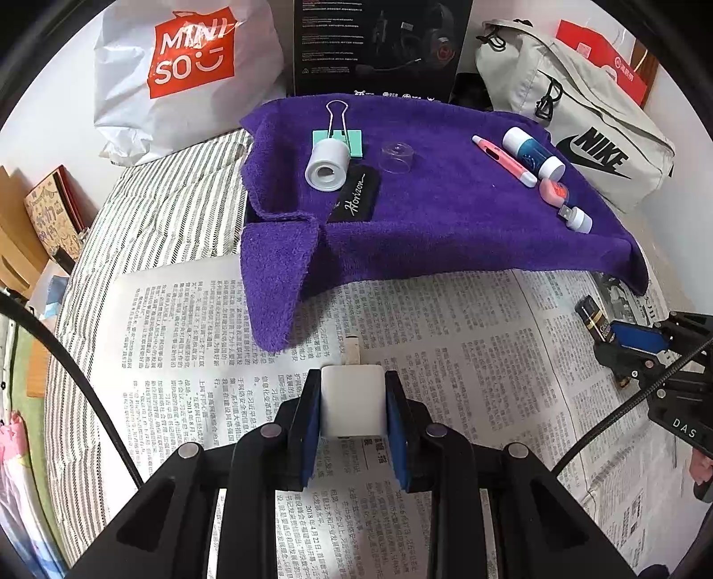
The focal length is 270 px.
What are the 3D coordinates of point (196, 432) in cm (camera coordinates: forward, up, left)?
(10.7, -6.0, 7.5)

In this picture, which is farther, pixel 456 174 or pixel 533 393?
pixel 456 174

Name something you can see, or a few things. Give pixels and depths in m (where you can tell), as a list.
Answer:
- newspaper (468, 356): 0.136 m
- pink pen (503, 160): 0.222 m
- white roll (326, 163): 0.163 m
- black box (378, 45)
- striped sheet (178, 209): 0.180 m
- green binder clip (338, 133)

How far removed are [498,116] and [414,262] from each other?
299mm

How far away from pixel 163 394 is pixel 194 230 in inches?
4.64

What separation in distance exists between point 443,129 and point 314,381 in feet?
0.97

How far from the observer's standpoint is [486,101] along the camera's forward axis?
1.035ft

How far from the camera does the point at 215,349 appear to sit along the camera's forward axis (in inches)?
5.03

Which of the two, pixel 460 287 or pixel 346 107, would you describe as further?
pixel 346 107

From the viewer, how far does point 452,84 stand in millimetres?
257

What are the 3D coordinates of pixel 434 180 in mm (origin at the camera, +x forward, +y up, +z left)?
(199, 105, -67)

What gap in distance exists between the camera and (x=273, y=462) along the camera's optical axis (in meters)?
0.07

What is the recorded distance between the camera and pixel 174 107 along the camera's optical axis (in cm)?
16.9

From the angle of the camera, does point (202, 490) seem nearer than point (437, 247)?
Yes

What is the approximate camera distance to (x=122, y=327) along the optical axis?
12.6cm

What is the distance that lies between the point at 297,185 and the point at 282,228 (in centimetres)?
8.9

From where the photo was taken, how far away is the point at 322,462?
4.25 inches

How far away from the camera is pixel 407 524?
93mm
